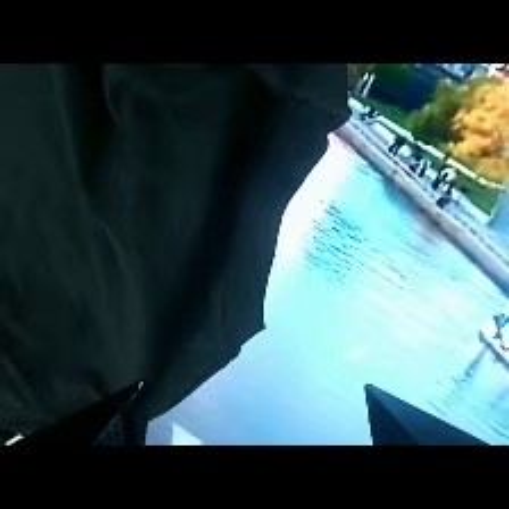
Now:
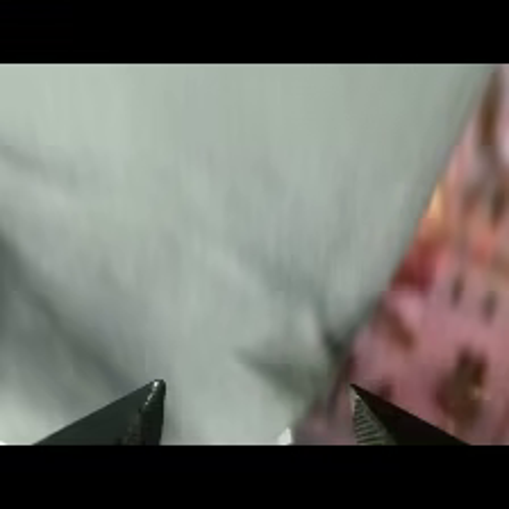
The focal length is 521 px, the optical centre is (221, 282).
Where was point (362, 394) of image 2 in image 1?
on the gripper
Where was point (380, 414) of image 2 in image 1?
on the gripper
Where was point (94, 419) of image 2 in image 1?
on the gripper
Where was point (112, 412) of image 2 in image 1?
on the gripper
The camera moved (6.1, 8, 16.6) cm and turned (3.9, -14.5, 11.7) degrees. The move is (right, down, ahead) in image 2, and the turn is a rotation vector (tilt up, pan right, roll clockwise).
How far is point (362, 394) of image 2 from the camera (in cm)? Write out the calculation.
Match in image 1: it moves with the camera, so can't triangulate
Depth ≈ 17.8 cm
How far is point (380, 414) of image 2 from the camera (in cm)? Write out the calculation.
Match in image 1: it moves with the camera, so can't triangulate
Depth ≈ 16.0 cm
